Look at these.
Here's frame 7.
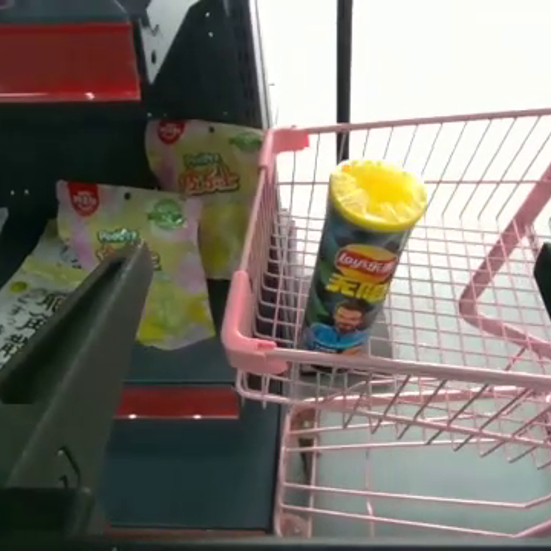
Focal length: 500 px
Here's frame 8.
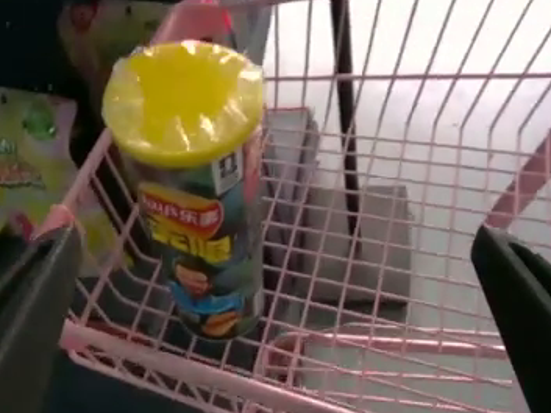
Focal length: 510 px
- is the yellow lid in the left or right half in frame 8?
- left
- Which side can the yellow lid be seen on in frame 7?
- right
